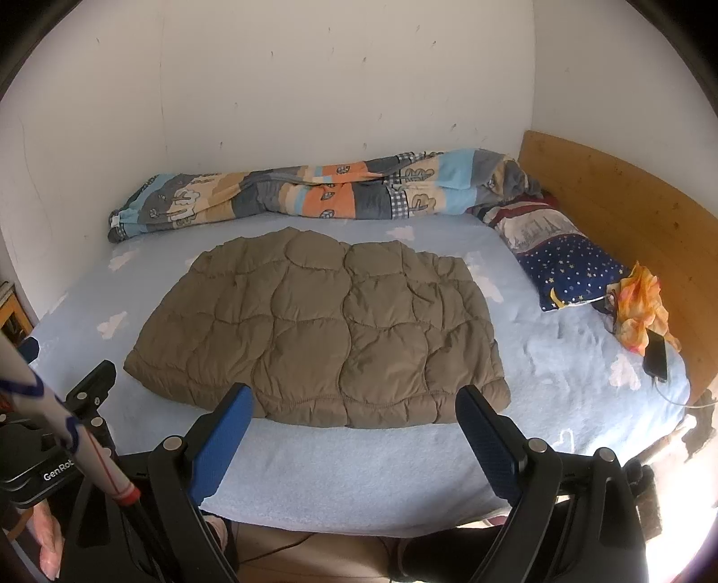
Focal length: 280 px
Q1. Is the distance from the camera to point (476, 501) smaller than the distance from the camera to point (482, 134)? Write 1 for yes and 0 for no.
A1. 1

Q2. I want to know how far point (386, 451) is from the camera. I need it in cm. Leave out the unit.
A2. 31.0

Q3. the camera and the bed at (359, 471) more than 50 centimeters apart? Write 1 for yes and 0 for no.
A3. 0

